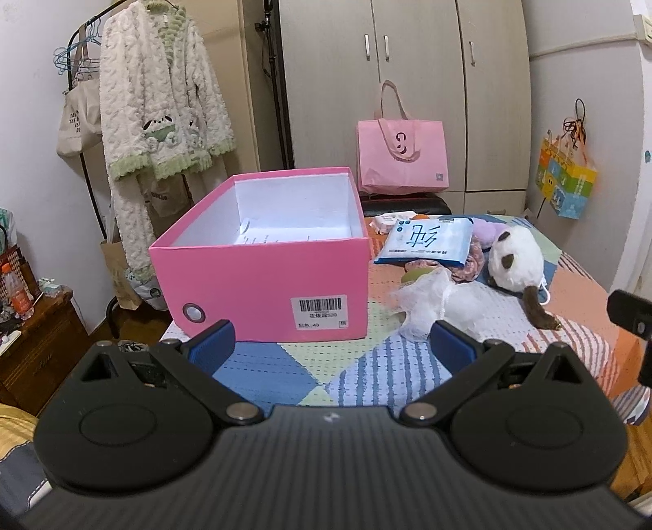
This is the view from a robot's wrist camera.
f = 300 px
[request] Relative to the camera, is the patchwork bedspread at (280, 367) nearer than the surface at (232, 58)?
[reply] Yes.
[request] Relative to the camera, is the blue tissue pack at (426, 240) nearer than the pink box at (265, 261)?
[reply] No.
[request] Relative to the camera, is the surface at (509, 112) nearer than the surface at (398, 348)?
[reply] No.
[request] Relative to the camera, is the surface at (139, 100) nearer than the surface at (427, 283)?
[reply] No.
